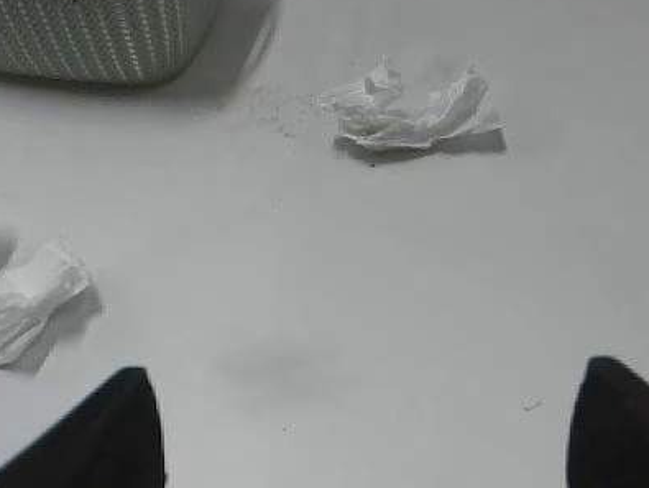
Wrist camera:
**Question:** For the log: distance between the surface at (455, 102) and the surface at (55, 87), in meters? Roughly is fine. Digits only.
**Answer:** 0.25

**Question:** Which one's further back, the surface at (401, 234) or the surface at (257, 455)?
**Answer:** surface at (401, 234)

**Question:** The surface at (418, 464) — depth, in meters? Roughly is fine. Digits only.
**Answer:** 0.34

